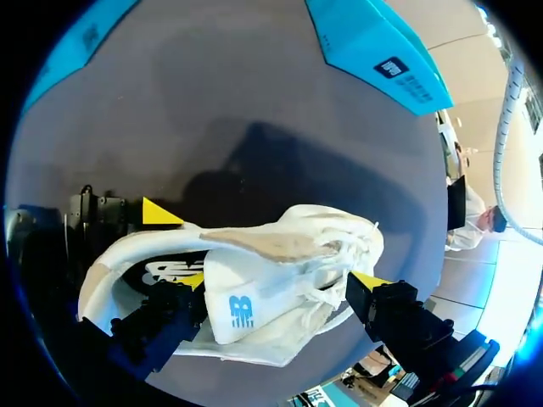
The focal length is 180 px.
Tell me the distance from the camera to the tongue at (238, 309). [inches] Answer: 3.3 inches
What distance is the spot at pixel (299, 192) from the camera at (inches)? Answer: 8.0 inches
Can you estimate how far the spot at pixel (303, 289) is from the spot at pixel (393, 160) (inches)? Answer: 12.0 inches
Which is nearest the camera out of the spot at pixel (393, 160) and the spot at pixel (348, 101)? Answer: the spot at pixel (348, 101)
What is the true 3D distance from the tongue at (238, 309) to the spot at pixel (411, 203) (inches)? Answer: 16.0 inches
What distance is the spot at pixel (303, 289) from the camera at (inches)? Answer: 4.6 inches
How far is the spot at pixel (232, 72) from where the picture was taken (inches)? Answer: 6.4 inches
